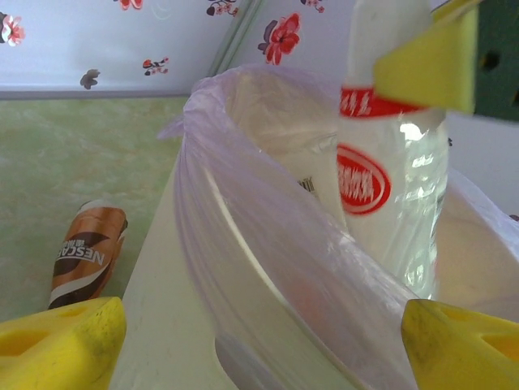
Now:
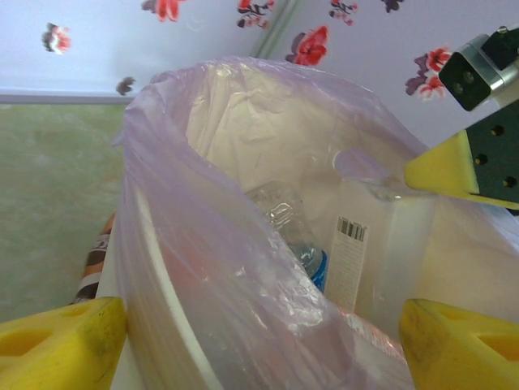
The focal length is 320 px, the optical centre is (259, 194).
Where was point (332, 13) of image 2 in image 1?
[303, 0]
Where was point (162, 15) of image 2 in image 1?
[125, 3]
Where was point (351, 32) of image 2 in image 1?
[323, 19]
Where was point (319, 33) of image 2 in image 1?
[291, 21]
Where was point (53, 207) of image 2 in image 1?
[14, 212]
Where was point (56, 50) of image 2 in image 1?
[9, 42]
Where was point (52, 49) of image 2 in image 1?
[4, 41]
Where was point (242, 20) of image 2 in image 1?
[212, 8]
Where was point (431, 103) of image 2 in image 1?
hidden
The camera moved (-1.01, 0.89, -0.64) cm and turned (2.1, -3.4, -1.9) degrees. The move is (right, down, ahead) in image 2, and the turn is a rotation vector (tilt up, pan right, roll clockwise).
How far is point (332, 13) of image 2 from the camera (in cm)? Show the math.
Same point in image 1: (303, 0)
Lens distortion: small
Corrected for the turn = (303, 0) rotated by (-2.1, 3.4, 1.9) degrees = (328, 16)
Parallax in x = 328 − 332 = -4 px, too small to triangulate
Depth by eye ≈ 66.6 cm
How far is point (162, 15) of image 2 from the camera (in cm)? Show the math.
Same point in image 1: (125, 3)
Lens distortion: small
Corrected for the turn = (125, 3) rotated by (-2.1, 3.4, 1.9) degrees = (155, 19)
Parallax in x = 155 − 162 = -7 px, too small to triangulate
Depth by eye ≈ 55.0 cm
